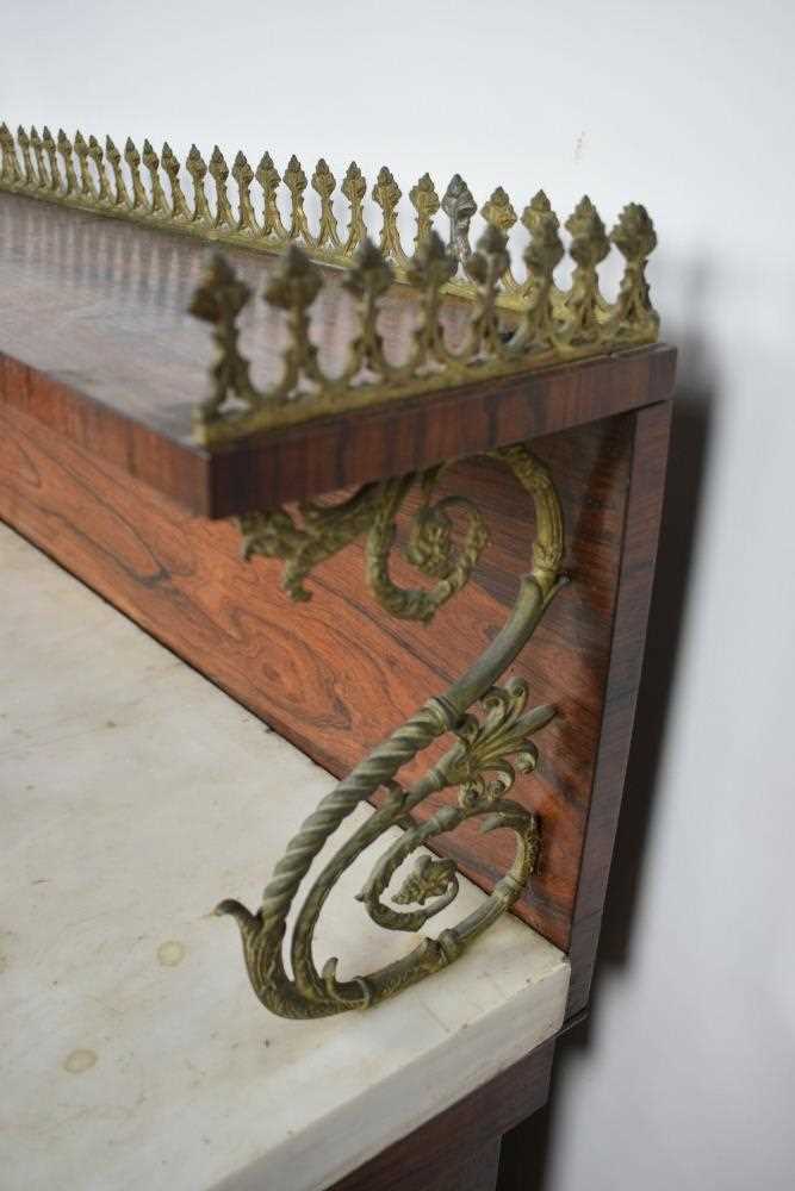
The range offset of the point at (x=150, y=998) beyond the fleur-de-lis finial at (x=223, y=318) is 20.0 centimeters.
The distance from the camera to the scrolled brass ornament at (x=460, y=768) is 70.1 centimeters.
The actual distance between the fleur-de-lis finial at (x=223, y=318) and the scrolled brass ornament at (x=460, y=768) is close to 23.3 centimeters.
